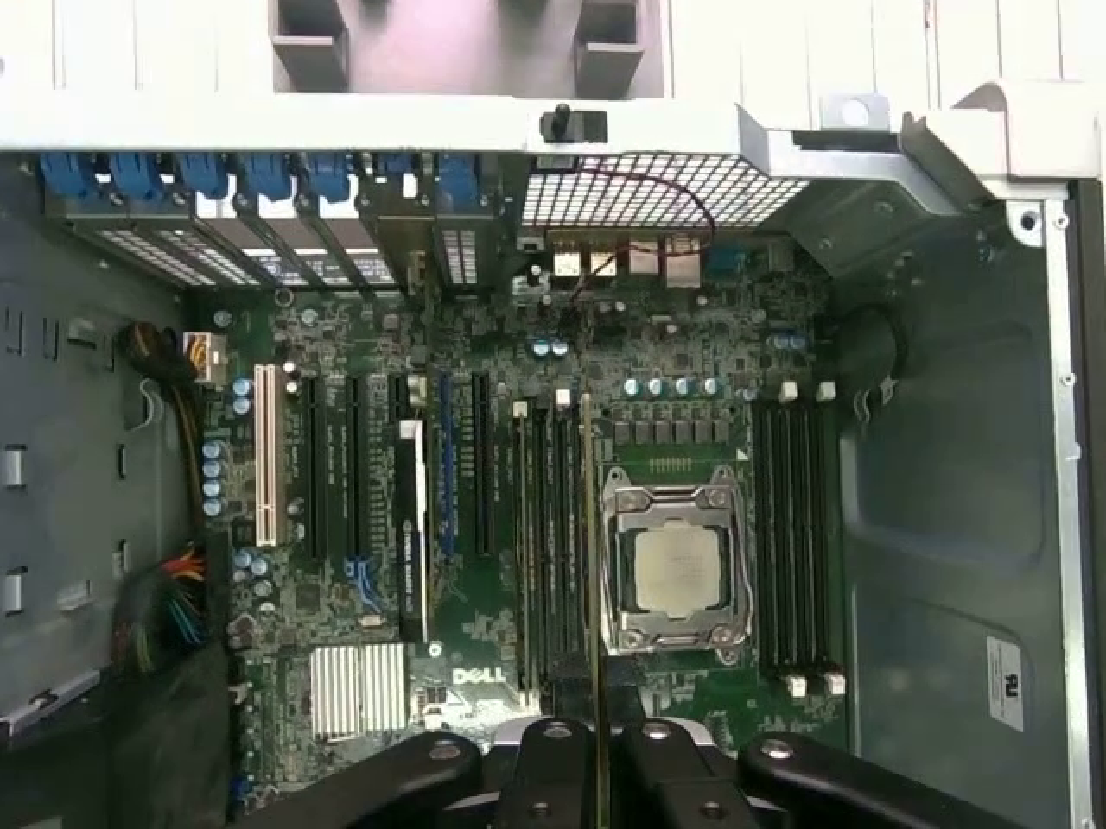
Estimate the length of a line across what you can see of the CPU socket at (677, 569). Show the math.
Real span ≈ 8.2 cm
Endpoints: (677, 486), (677, 650)
Apparent span = 650 - 486 = 164 px
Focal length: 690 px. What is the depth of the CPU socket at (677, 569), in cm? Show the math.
Distance from the camera = focal length × real span / apparent span = 690 × 8.2 / 164 = 34.5 cm
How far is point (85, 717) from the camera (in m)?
0.215
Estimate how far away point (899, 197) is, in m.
0.236
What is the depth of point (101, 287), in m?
0.258
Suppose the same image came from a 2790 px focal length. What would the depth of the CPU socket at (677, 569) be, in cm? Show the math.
Distance from the camera = focal length × real span / apparent span = 2790 × 8.2 / 164 = 139.5 cm
